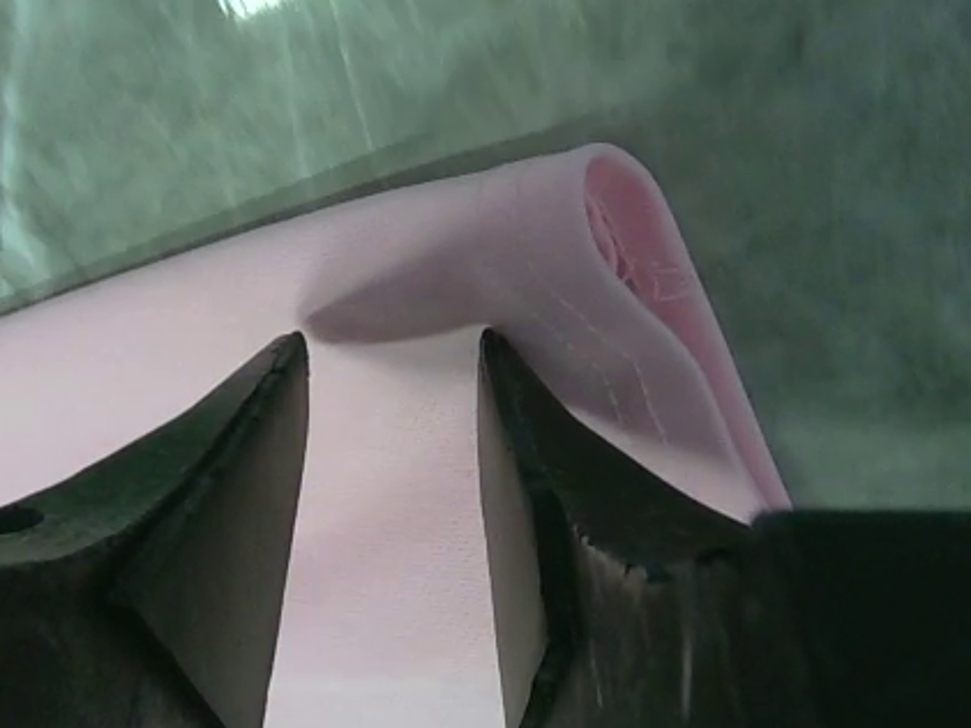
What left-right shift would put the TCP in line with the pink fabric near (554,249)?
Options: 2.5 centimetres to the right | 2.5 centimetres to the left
2.5 centimetres to the right
